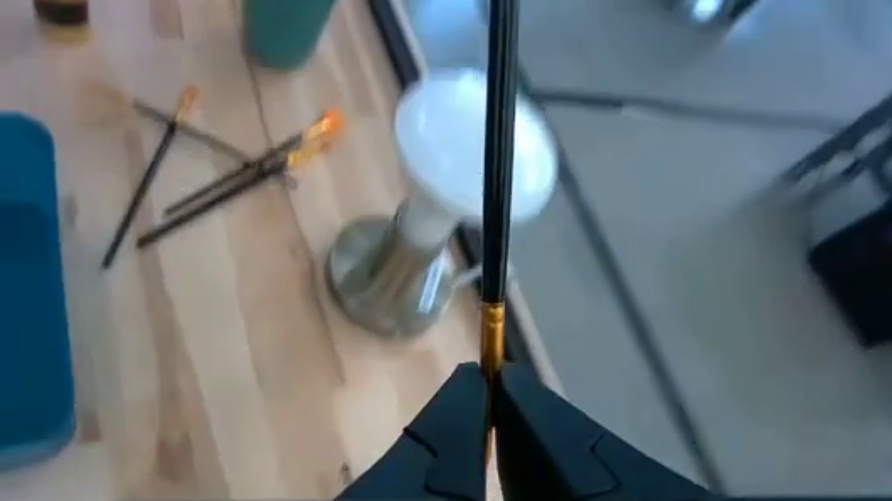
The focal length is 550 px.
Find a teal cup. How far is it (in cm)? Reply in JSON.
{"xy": [280, 27], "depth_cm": 43.6}
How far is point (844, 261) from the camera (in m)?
2.21
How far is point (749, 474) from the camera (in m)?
1.65
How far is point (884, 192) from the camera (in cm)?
247.2
